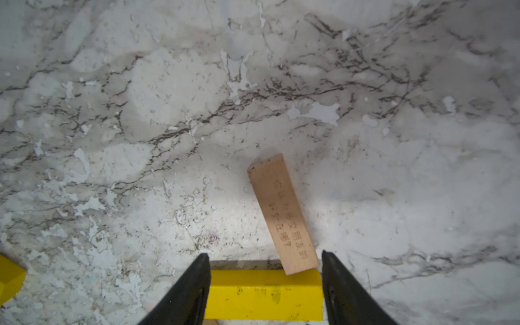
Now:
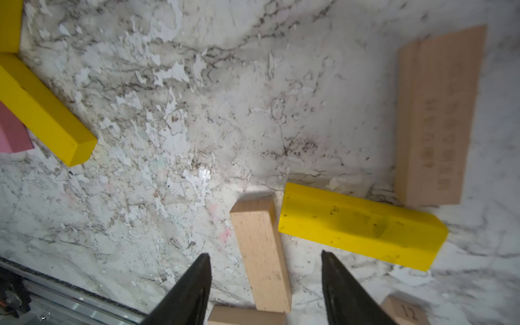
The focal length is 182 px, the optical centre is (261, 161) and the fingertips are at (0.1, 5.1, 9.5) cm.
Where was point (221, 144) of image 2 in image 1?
[143, 252]
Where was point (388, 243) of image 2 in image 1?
[286, 306]
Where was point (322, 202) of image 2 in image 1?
[229, 287]
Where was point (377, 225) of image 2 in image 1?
[273, 294]
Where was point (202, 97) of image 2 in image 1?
[119, 218]
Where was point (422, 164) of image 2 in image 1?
[284, 244]
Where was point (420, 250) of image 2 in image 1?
[310, 305]
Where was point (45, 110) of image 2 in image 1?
out of view
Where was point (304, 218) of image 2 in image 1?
[219, 302]
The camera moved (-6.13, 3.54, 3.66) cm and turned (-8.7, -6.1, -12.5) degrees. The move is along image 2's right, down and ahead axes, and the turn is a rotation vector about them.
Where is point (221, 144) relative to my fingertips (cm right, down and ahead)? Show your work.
Match in image 1: (143, 252)
Lens distortion: small
Without the rotation = (143, 252) rotated by (8.7, 6.1, 12.5) degrees = (162, 193)
Shift in x = 162 - 221 = -59 px
Pixels from centre = 162 - 261 = -99 px
Depth = (focal length × move right - pixels from centre × move ahead) / shift = (182 × (-6.13) - (-99) × 3.66) / (-59) = (-1115.66 - (-362.34)) / (-59) = -753.32 / (-59) = 12.8 cm
Right of the camera = (x - centre x) × depth / focal length = (221 - 261) × 12.8 / 182 = -2.8 cm
Down from the camera = (y - centre y) × depth / focal length = (144 - 161) × 12.8 / 182 = -1.2 cm
From the fingertips = (right, down, depth) - fingertips = (-2.8, -1.2, 12.8) - (0.1, 5.1, 9.5) = (-2.9, -6.3, 3.3) cm
Would closing now pinch that exact spot? no
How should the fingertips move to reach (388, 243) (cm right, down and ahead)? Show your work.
Match in image 1: (286, 306)
Lens distortion: small
Without the rotation = (286, 306) rotated by (8.7, 6.1, 12.5) degrees = (276, 270)
Shift in x = 276 - 388 = -112 px
Pixels from centre = 276 - 261 = 15 px
Depth = (focal length × move right - pixels from centre × move ahead) / shift = (182 × (-6.13) - 15 × 3.66) / (-112) = (-1115.66 - 54.9) / (-112) = -1170.56 / (-112) = 10.5 cm
Right of the camera ≈ 7.4 cm
Down from the camera ≈ 4.4 cm
From the fingertips = (right, down, depth) - fingertips = (7.4, 4.4, 10.5) - (0.1, 5.1, 9.5) = (7.3, -0.7, 1.0) cm
Would closing now pinch that exact spot? no
